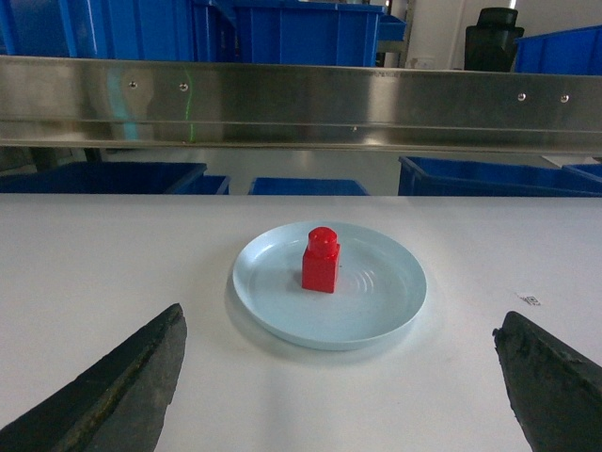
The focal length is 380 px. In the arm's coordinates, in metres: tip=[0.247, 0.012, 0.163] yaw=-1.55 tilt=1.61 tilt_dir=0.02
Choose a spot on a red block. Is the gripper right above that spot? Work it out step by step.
Red block: at (321, 256)
Spot straight below the gripper: below the picture
Gap right in the picture ~ 0.004 m
Gap up in the picture ~ 0.216 m
Picture right, in the arm's axes = (cos(yaw), sin(yaw)) = (cos(-1.55), sin(-1.55)) = (0.021, -1.000)
Picture up, in the arm's axes = (-sin(yaw), cos(yaw)) = (1.000, 0.021)
Move = gap right * picture right + gap up * picture up = 0.004 * (0.021, -1.000) + 0.216 * (1.000, 0.021) = (0.216, 0.001) m
Goal = tip + move = (0.247, 0.012) + (0.216, 0.001) = (0.463, 0.013) m
Length of the move = sqrt(0.216**2 + 0.001**2) = 0.216 m
Lined up (within 0.02 m)? 0.216 >= 0.02, so no
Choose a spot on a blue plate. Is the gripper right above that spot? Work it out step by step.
Blue plate: at (379, 294)
Spot straight below the gripper: below the picture
Gap right in the picture ~ 0.061 m
Gap up in the picture ~ 0.212 m
Picture right, in the arm's axes = (cos(yaw), sin(yaw)) = (cos(-1.55), sin(-1.55)) = (0.021, -1.000)
Picture up, in the arm's axes = (-sin(yaw), cos(yaw)) = (1.000, 0.021)
Move = gap right * picture right + gap up * picture up = 0.061 * (0.021, -1.000) + 0.212 * (1.000, 0.021) = (0.213, -0.057) m
Goal = tip + move = (0.247, 0.012) + (0.213, -0.057) = (0.460, -0.045) m
Length of the move = sqrt(0.213**2 + (-0.057)**2) = 0.220 m
Lined up (within 0.02 m)? 0.220 >= 0.02, so no
